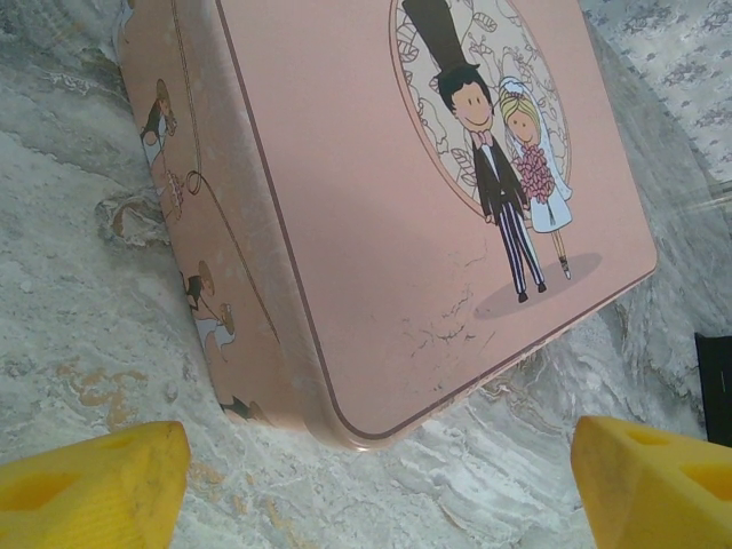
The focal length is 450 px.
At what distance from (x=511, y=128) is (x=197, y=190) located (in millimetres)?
126

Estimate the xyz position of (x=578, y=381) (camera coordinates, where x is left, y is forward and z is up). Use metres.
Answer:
(-0.168, 0.349, -0.083)

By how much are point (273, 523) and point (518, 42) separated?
0.23 m

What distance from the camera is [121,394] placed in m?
0.15

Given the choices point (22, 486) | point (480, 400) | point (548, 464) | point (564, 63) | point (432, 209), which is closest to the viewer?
point (22, 486)

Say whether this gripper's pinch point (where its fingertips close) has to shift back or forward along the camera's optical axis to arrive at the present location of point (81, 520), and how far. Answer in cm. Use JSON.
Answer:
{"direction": "back", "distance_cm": 3.2}

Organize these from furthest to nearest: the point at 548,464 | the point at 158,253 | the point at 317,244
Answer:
1. the point at 548,464
2. the point at 158,253
3. the point at 317,244

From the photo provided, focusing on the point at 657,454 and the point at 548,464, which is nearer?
the point at 657,454

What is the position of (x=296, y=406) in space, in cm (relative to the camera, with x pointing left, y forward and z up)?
(1.8, 12.1, -3.6)

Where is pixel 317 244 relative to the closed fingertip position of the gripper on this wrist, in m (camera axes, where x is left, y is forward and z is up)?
(0.014, 0.022, 0.042)

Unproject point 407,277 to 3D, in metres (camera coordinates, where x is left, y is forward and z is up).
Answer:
(-0.013, 0.132, -0.001)

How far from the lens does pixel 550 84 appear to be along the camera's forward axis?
8.36 inches

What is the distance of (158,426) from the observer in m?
0.09

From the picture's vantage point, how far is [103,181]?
0.532 ft

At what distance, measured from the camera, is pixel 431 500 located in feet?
0.77

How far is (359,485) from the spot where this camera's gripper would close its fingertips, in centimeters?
13.2

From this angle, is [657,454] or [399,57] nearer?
[657,454]

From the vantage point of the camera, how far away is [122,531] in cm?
7.1

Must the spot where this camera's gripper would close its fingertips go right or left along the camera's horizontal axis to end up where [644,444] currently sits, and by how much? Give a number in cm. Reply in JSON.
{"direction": "right", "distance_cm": 4.6}

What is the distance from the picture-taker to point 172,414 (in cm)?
16.3

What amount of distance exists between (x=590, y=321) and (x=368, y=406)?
1.076 feet

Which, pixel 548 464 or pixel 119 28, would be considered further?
pixel 548 464

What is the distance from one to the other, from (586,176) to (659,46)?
47.7 centimetres

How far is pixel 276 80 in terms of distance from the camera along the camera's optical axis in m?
0.12

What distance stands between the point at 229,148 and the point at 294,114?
19 mm

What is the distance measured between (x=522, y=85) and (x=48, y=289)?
0.20 metres

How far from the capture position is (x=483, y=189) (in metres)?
0.16
